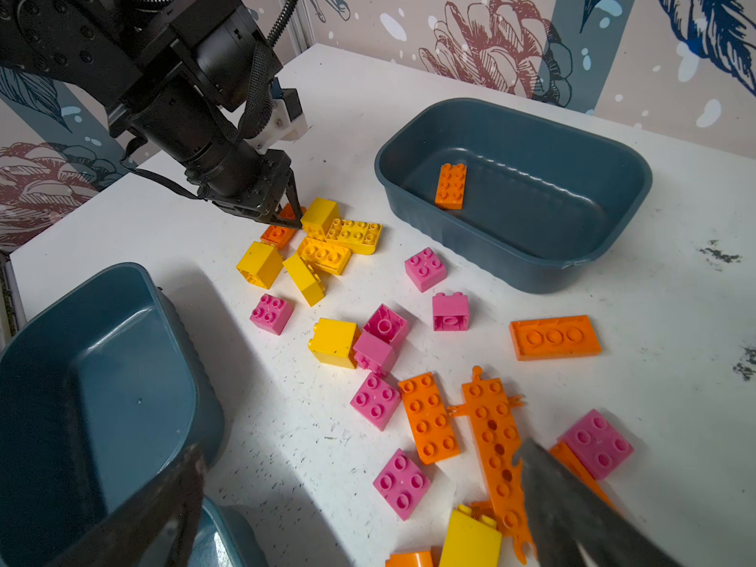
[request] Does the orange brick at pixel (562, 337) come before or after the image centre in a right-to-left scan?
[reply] before
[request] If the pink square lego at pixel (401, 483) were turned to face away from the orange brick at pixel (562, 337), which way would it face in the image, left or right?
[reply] left
